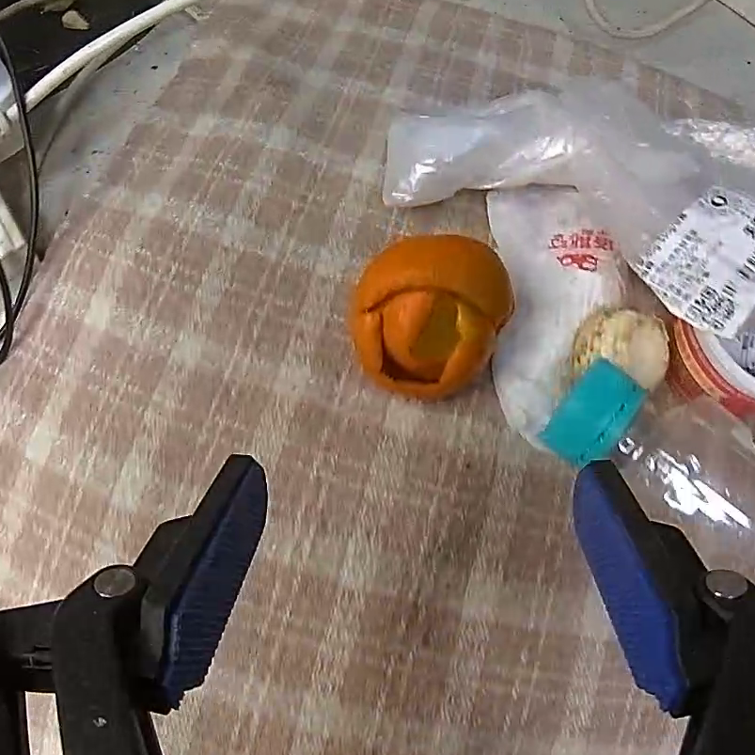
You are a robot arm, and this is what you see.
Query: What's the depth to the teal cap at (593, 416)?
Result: Along the camera's viewing axis, the teal cap at (593, 416) is 15.7 cm out.
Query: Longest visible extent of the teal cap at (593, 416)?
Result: The physical length of the teal cap at (593, 416) comes to roughly 3.1 cm.
